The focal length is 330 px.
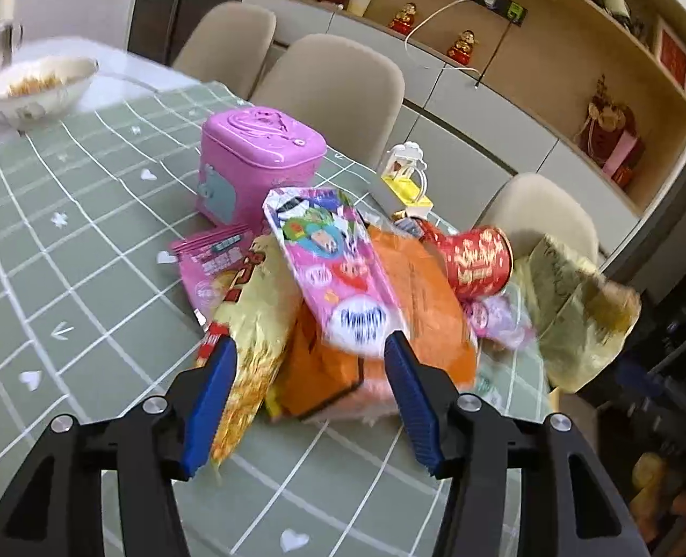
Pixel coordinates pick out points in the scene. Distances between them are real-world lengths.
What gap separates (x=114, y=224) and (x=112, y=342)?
0.11m

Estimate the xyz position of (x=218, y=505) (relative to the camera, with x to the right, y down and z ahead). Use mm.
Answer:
(-62, 123, 137)

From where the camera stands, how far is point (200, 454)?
69mm

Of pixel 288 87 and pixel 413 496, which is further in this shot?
pixel 288 87

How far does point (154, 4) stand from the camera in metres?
1.03

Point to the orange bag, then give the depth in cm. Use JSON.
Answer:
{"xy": [414, 306], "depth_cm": 21.2}

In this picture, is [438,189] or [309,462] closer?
[309,462]

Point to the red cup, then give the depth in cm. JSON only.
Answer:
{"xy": [479, 260], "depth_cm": 27.4}

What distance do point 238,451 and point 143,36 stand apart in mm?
1975

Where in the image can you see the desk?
(17, 284)

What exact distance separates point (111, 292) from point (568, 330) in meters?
0.53

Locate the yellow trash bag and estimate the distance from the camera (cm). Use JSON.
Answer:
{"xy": [576, 311], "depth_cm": 38.6}

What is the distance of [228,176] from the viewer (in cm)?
21.8

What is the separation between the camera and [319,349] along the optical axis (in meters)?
0.17

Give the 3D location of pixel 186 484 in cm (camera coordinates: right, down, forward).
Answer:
(-7.9, 11.2, 13.7)

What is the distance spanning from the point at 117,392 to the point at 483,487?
0.19 m

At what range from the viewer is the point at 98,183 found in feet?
0.78

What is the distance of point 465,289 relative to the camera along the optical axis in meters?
0.28

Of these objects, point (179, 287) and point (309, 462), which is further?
point (179, 287)

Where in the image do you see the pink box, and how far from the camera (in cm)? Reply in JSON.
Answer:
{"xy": [259, 161], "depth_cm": 20.1}

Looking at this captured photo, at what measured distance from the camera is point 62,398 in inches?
5.03

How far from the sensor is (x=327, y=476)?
0.17 meters
